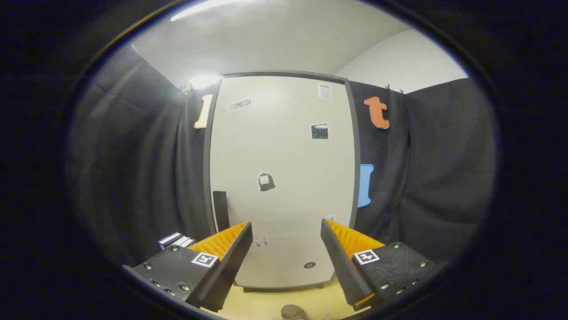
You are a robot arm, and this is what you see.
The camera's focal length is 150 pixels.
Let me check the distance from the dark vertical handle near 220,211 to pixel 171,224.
about 0.76 meters
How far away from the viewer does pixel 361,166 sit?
about 0.75 meters
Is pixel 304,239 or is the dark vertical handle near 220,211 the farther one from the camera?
pixel 304,239
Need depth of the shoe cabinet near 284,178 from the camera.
about 0.36 meters
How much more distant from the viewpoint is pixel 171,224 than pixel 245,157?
about 0.30 meters
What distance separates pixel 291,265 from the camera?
about 0.36 meters
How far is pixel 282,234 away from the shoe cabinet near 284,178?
about 0.18 meters
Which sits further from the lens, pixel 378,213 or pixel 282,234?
pixel 378,213
